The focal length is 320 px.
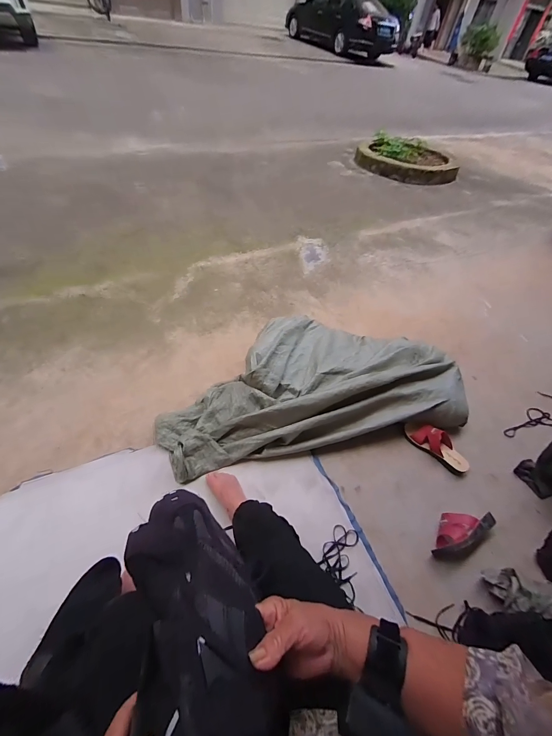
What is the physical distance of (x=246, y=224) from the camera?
7.728ft

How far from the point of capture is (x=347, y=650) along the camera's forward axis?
0.32 meters

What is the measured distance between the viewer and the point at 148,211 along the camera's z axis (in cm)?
222.8

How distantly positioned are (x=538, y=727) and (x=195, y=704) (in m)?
0.27

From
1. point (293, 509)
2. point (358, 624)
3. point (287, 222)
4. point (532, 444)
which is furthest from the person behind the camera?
point (287, 222)

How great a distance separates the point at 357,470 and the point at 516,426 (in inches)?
28.54

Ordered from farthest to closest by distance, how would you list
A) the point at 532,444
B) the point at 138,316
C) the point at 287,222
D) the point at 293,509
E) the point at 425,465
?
1. the point at 287,222
2. the point at 138,316
3. the point at 532,444
4. the point at 425,465
5. the point at 293,509

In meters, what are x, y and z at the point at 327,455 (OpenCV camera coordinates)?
(0.172, 0.294, 1.069)

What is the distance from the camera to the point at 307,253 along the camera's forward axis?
2095 mm

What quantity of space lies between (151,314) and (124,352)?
0.937 ft

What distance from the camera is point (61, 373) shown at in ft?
3.77

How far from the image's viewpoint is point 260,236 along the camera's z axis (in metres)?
2.24

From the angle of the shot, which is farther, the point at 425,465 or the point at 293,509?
the point at 425,465

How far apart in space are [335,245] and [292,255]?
0.38m

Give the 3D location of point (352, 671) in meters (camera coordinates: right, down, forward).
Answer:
(0.077, 0.305, 0.320)

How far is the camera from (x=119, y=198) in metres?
2.28

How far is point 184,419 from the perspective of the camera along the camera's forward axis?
1.05 metres

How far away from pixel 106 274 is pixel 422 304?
172.2 cm

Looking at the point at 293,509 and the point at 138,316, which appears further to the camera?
the point at 138,316

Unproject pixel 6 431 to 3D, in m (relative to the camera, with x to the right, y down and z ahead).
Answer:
(-0.856, 0.201, 1.011)

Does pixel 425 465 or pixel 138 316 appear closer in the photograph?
pixel 425 465

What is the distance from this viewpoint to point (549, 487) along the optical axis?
104.9 cm

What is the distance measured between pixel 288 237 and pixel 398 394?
1.56 metres
